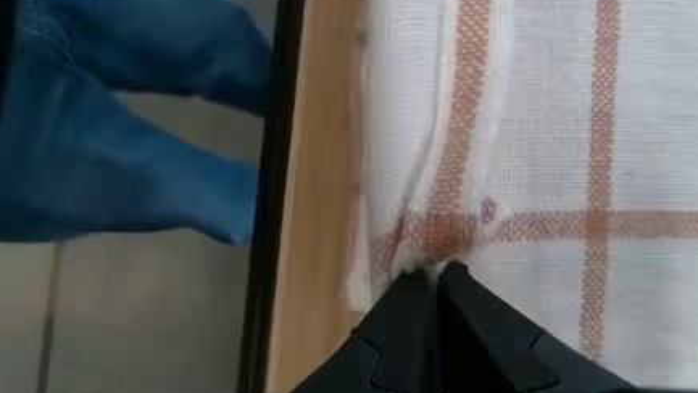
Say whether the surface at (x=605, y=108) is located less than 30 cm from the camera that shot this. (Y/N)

Y.

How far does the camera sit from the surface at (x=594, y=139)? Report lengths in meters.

Roughly 0.143 m.

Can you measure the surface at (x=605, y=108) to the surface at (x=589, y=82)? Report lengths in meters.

Roughly 0.009 m.

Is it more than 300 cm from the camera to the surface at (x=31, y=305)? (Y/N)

N.

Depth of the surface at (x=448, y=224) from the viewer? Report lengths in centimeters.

Roughly 11.7 cm.

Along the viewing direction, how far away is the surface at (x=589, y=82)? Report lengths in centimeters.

Roughly 14.4 cm.

